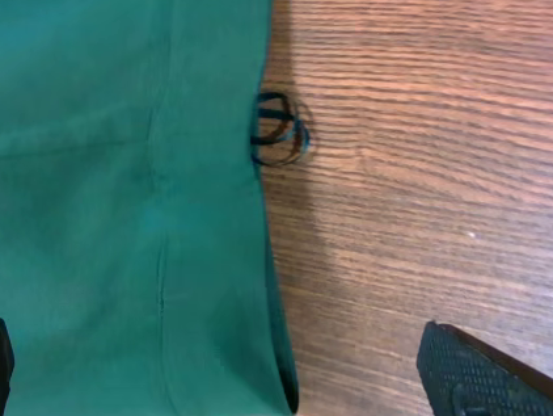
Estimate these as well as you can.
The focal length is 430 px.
Along the gripper's pointing direction, the green fabric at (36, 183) lies ahead of the fingertips by 10 cm.
To be in line with the green fabric, the fingertips should slide 9 cm left.
